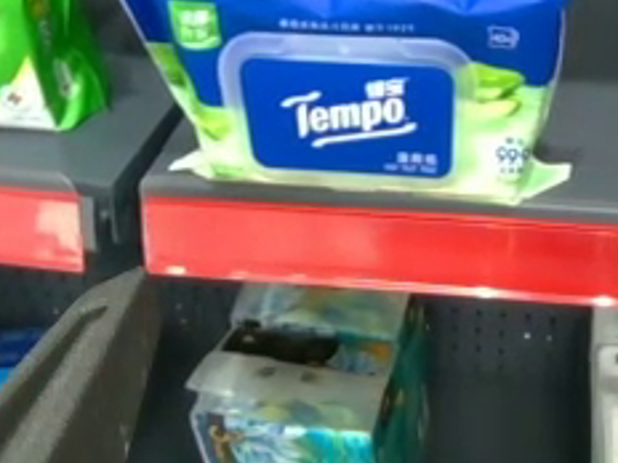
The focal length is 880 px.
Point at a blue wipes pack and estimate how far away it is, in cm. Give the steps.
Location: (360, 78)
Edges: (160, 69), (551, 83)
Span in pixels = √((551 − 160)² + (83 − 69)²) = 391 px
Actual span ≈ 17.9 cm
Depth = focal length × actual span / span in pixels = 880 × 17.9 / 391 = 40.3 cm
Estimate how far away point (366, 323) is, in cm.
66.3
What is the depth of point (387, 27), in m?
0.369
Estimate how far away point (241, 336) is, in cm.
64.4
